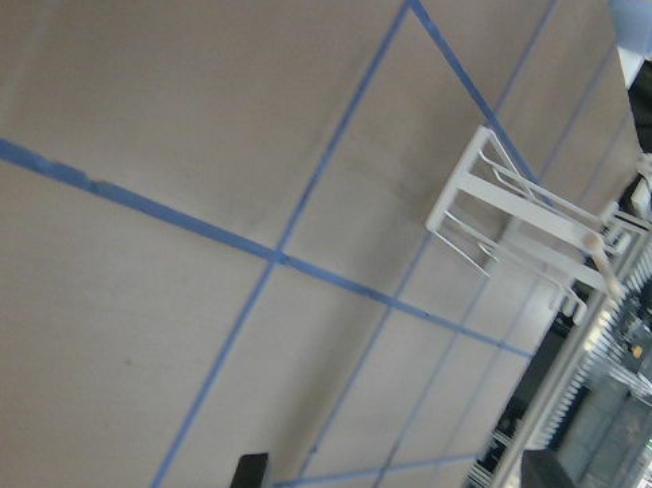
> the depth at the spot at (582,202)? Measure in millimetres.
It's about 1117 millimetres away.
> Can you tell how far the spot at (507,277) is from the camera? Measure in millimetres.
Approximately 986 millimetres.
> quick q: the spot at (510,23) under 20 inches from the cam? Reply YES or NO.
NO.
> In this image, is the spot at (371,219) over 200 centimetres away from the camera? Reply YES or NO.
NO.
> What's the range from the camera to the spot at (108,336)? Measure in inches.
The depth is 16.9 inches.
